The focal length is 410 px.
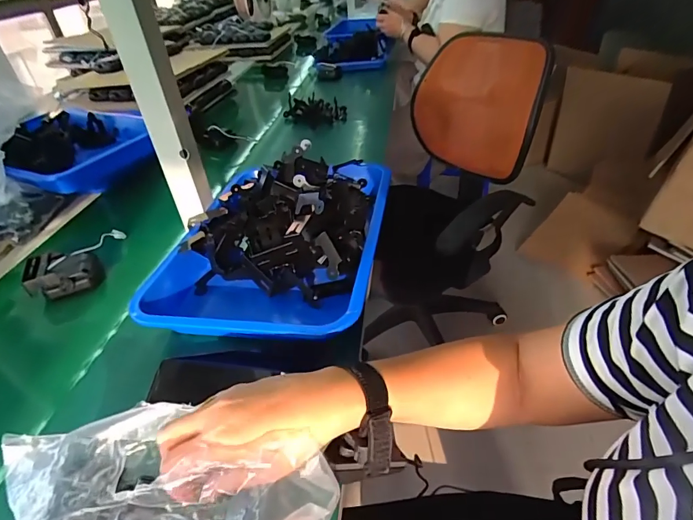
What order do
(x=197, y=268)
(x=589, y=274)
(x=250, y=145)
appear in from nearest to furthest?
(x=197, y=268) < (x=250, y=145) < (x=589, y=274)

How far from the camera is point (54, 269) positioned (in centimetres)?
56.0

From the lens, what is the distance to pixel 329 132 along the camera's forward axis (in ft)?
3.27

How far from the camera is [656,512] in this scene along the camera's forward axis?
0.713 ft

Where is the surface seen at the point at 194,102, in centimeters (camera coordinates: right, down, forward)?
(-41.0, -42.5, 110.0)

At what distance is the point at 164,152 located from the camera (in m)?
0.56

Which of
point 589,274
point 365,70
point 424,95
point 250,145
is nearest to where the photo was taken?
point 250,145

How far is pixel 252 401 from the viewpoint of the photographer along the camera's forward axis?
29.1 cm

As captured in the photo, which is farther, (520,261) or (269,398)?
(520,261)

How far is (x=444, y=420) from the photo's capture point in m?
0.36

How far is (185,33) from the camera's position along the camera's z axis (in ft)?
5.46

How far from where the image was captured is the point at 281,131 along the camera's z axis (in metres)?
1.01

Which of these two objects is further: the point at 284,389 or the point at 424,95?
the point at 424,95

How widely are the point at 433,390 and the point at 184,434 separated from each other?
19.9cm

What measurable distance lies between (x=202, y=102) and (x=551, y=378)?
111.4 cm

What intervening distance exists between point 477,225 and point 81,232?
806mm

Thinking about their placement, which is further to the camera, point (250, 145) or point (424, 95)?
point (424, 95)

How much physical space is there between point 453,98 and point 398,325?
0.72 meters

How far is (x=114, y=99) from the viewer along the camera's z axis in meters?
1.10

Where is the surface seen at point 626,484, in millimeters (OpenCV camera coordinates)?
(165, 133, 240)

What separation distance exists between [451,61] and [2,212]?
1.06 metres

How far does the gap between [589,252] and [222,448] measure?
1661mm

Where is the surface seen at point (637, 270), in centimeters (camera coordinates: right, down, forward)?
(97.8, 3.7, 136.8)
